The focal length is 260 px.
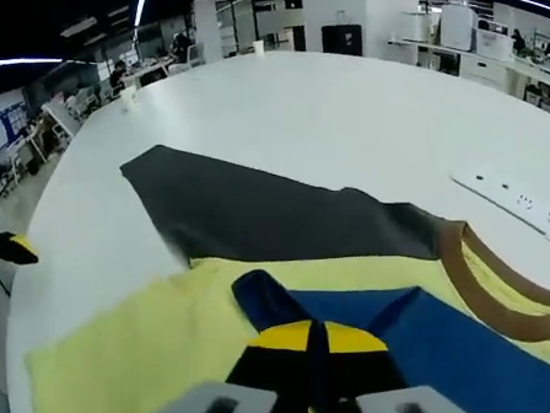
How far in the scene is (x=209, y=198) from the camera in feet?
0.880

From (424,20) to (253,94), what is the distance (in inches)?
75.96

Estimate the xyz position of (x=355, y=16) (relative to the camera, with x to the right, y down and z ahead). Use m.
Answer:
(0.665, -1.732, 1.812)

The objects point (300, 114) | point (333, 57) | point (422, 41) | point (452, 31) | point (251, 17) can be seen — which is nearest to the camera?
point (300, 114)

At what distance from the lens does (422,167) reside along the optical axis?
0.257 m

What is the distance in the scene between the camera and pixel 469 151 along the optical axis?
0.887 feet

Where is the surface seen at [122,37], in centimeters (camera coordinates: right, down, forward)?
(-357.0, -362.1, 410.7)

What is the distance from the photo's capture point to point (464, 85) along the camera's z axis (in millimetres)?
543

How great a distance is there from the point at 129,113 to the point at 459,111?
0.886 m

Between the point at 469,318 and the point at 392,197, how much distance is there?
0.452ft

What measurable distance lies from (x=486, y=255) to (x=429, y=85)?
1.846 feet

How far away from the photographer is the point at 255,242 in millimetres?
208

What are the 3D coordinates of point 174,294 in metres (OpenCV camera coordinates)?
(-0.077, 0.065, 0.178)

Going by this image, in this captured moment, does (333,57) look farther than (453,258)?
Yes

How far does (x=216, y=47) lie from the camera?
477.9 cm

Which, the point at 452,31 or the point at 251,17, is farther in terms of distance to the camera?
the point at 251,17

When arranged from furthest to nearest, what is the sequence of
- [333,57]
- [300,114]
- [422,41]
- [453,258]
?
[422,41] → [333,57] → [300,114] → [453,258]

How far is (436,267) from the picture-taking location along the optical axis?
15.4cm

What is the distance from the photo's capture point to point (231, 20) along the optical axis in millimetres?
4602

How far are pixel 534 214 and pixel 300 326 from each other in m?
0.266

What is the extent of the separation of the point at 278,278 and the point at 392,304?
0.256 ft

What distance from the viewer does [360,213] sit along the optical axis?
210 millimetres

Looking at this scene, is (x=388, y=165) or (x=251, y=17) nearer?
(x=388, y=165)
